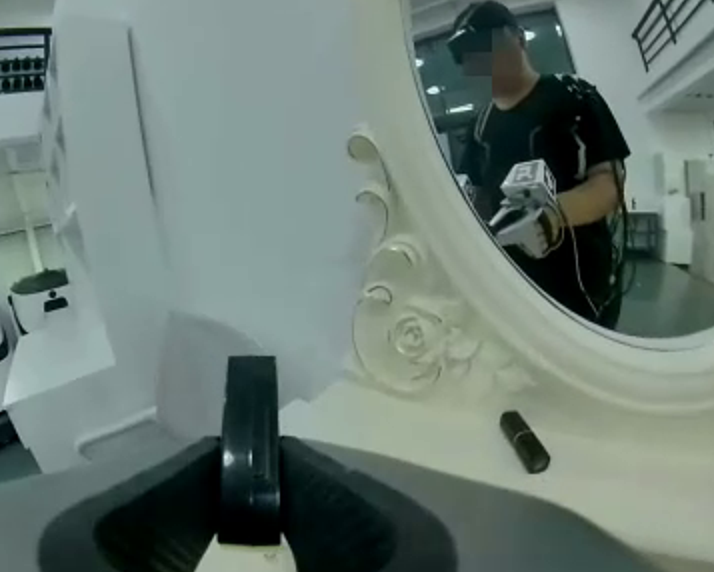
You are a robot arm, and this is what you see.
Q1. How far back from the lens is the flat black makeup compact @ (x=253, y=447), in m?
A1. roughly 0.088 m

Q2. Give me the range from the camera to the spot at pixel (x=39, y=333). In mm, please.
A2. roughly 1003 mm

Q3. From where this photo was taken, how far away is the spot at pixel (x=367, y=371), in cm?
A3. roughly 39.9 cm

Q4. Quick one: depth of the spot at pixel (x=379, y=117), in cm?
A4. roughly 30.2 cm

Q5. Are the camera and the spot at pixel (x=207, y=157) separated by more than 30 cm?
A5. yes

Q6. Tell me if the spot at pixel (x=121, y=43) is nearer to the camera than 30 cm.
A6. no

